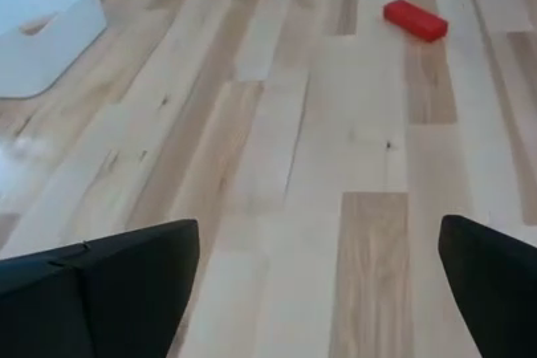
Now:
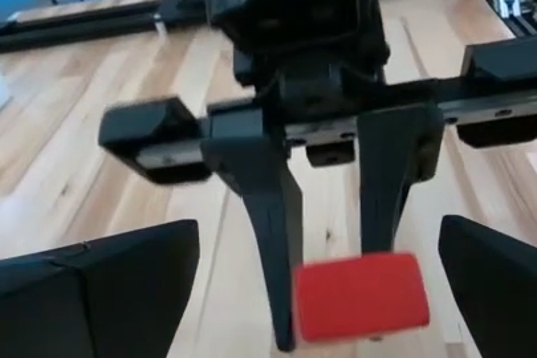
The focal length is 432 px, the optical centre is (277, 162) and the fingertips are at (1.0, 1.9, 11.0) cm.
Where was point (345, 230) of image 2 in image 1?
[403, 142]
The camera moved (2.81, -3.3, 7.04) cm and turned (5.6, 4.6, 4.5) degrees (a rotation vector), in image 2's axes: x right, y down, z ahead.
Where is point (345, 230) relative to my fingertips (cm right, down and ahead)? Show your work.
Same point in image 1: (403, 142)
Lens distortion: small
Corrected for the turn = (403, 142) rotated by (-5.6, -4.6, -4.5) degrees = (366, 176)
Parallax in y = 176 − 230 = -54 px
Pixels from centre = 176 − 162 = 14 px
Depth = (focal length × move down − pixels from centre × move ahead) / parallax = (432 × (-3.3) − 14 × 7.04) / (-54) = (-1425.6 − 98.56) / (-54) = -1524.16 / (-54) = 28.2 cm
Right of the camera = (x − centre x) × depth / focal length = (345 − 277) × 28.2 / 432 = 4.4 cm
Down from the camera = (y − centre y) × depth / focal length = (230 − 162) × 28.2 / 432 = 4.4 cm
Offset = (right, down, depth) − fingertips = (4.4, 4.4, 28.2) − (1.0, 1.9, 11.0) = (3.4, 2.5, 17.2) cm
Is that point where the fingertips would close? no
